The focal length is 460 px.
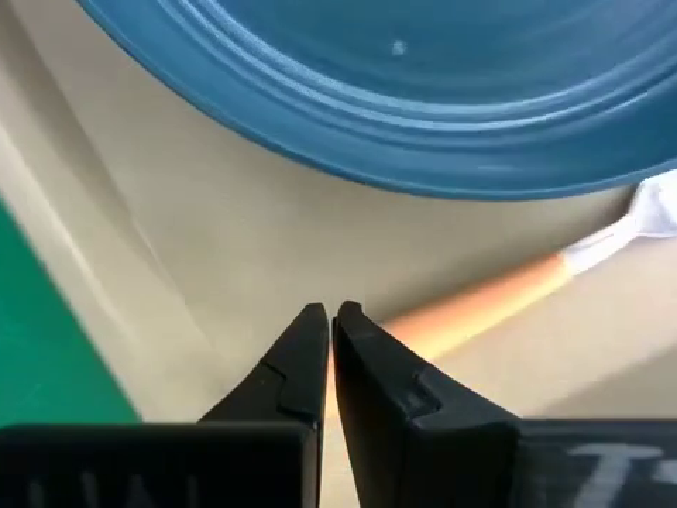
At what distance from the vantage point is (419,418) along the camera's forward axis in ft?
0.191

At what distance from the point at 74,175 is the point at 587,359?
7.57 inches

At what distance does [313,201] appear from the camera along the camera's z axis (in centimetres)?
15.7

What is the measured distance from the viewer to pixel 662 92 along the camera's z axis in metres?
0.155

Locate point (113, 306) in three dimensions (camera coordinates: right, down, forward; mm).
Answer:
(-68, 16, 133)

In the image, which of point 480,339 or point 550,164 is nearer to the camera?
point 550,164

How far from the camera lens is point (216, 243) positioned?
0.520 ft

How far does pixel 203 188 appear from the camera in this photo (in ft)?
0.507

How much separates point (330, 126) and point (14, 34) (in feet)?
0.336

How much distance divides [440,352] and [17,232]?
15.3 centimetres

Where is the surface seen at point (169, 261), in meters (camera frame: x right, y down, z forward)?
(-0.060, 0.003, 0.157)

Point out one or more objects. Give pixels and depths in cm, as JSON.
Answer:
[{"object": "fork", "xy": [580, 254], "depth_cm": 16.6}]

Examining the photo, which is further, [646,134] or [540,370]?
[540,370]

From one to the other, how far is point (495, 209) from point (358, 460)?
0.366 ft

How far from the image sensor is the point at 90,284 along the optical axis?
12.9cm

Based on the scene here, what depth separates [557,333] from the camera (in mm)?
177

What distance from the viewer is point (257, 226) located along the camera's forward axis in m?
0.159
